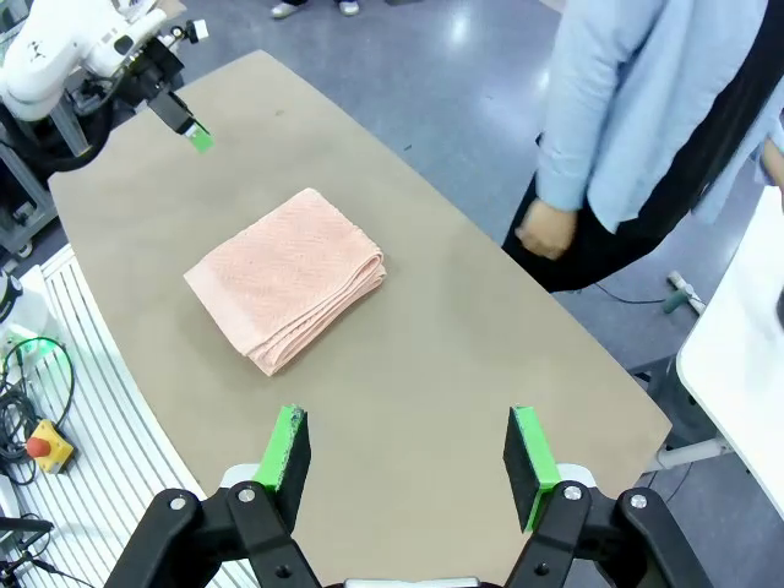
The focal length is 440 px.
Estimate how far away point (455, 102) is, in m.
2.131
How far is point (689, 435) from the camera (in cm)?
109.3
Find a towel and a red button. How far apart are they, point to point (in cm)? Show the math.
Towel: at (288, 279), depth ~ 62.6 cm
Red button: at (43, 447), depth ~ 58.6 cm
Difference in the image plane ~ 56.1 cm
Depth difference = 62.6 - 58.6 = 4.0 cm
Total distance = sqrt(difference in the image plane**2 + depth difference**2) = sqrt(56.1**2 + 4.0**2) = 56.2 cm
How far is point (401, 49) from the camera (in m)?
2.306
